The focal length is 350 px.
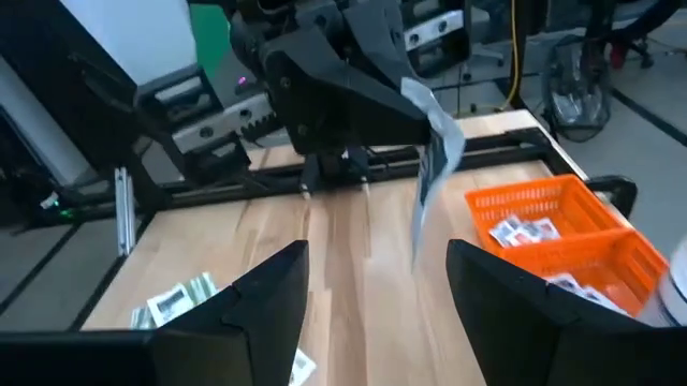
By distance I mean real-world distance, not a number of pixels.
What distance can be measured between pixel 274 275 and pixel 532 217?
50.0 centimetres

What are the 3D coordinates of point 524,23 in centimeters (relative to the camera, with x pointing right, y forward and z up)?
(114.1, 224.8, 110.4)

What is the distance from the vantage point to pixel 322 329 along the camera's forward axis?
41.9cm

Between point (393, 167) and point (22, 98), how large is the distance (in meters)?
0.633

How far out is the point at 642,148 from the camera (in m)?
1.833

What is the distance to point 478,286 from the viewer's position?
8.4 centimetres

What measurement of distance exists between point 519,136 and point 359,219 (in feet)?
1.088

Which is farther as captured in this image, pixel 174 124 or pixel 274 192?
pixel 274 192

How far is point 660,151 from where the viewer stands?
1.786 meters

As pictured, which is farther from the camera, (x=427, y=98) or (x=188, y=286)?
(x=188, y=286)

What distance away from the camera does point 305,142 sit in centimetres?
16.9

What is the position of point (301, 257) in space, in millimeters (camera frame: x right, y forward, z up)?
(-13, 91, -17)

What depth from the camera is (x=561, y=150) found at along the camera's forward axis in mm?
587

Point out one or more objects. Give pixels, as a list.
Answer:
- orange bin (558, 232)

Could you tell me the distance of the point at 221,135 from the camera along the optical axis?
16.6cm

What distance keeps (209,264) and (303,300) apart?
0.495 metres

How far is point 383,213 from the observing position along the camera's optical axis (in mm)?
562

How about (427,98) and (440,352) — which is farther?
(440,352)
